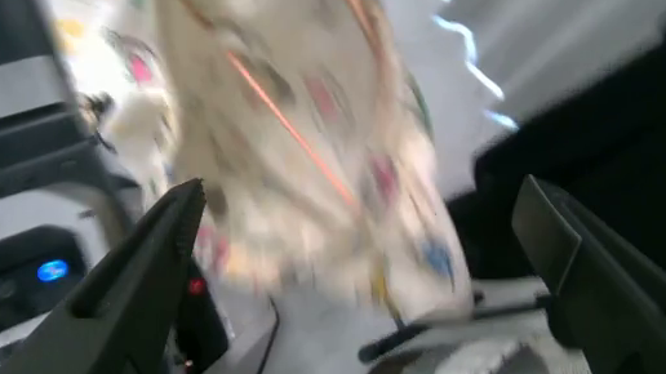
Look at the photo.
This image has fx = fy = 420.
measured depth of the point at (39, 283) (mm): 335
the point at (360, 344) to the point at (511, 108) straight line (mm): 924
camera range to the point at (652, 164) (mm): 507
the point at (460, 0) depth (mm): 1477
